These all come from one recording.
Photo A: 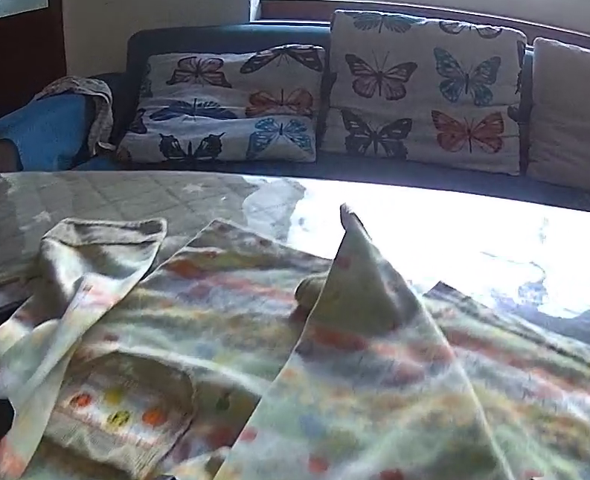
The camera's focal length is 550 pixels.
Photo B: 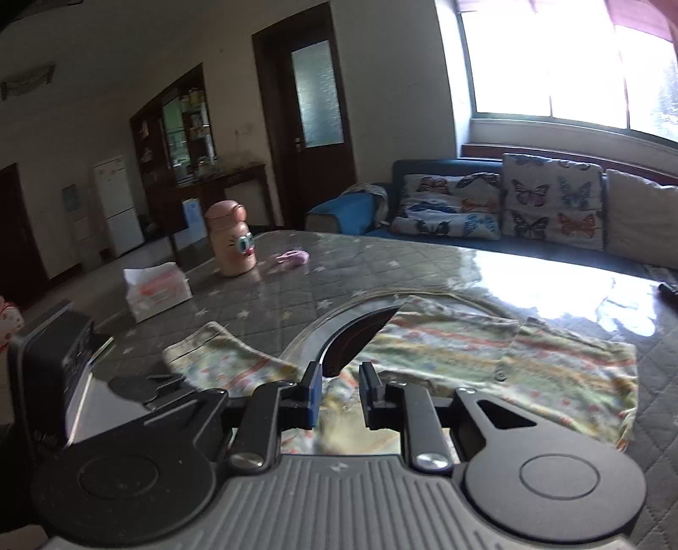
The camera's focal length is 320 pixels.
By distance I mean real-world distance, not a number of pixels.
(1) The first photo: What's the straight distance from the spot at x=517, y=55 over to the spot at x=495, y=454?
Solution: 5.3 ft.
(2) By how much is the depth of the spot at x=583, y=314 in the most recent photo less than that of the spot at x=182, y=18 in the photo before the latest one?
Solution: 5.1 ft.
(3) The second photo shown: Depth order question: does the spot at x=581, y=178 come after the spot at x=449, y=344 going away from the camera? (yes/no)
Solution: Yes.
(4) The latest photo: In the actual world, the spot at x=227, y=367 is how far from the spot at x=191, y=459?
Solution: 1.1 ft.
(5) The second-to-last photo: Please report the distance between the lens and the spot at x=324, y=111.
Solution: 5.6 ft.
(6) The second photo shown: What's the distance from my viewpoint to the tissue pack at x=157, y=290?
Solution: 1.7 ft.
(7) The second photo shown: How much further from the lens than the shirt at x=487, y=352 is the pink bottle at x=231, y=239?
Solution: 0.9 ft.
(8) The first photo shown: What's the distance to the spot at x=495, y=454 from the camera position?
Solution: 0.7 ft.
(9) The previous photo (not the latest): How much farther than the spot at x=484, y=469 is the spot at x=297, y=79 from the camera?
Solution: 4.9 ft.
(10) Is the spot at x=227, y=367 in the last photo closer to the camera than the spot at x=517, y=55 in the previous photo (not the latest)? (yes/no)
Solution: Yes.
